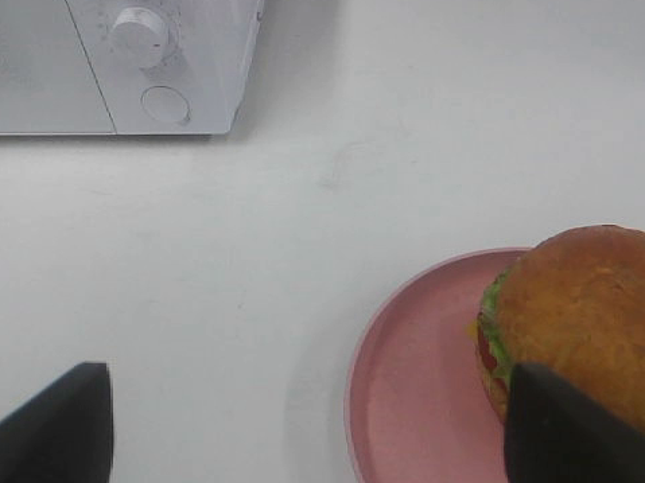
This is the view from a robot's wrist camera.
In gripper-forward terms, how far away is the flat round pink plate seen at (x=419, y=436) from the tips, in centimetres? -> 19.8cm.
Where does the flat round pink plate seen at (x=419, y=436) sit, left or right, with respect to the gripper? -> Right.
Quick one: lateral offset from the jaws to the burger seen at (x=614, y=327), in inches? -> Right 5.2in.
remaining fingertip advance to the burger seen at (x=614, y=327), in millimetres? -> 151mm.
